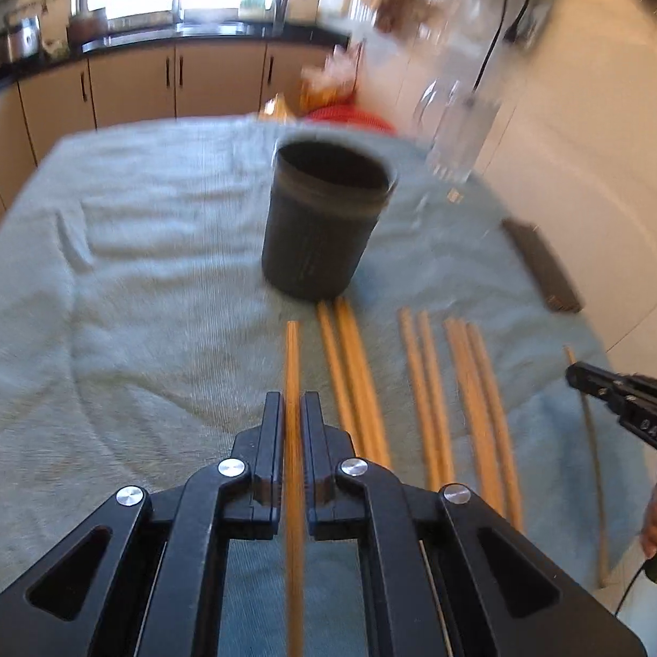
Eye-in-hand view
How wide is the cup at column 322, row 222 where the fingers would close on it? [centimeters]
Answer: 6.9
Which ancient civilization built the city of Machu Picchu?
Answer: Machu Picchu was built by the Inca civilization in the 15th century.
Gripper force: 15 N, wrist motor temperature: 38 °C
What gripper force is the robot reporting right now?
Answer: 15 N
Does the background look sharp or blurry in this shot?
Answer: Somewhat blurry
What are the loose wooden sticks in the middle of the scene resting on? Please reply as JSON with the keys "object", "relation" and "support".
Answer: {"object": "wooden sticks", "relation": "on", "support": "grey-blue cloth"}
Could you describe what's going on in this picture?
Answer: A black two-fingered gripper is holding a thin wooden stick upright in view above a table covered with a grey-blue cloth. More sticks lie on the cloth near a dark cup, and another gripper is partly visible at the right. Kitchen cabinets and a counter can be seen in the background.
What's the distance to the cup at column 322, row 222 from the camera position? [centimeters]
Answer: 19.1
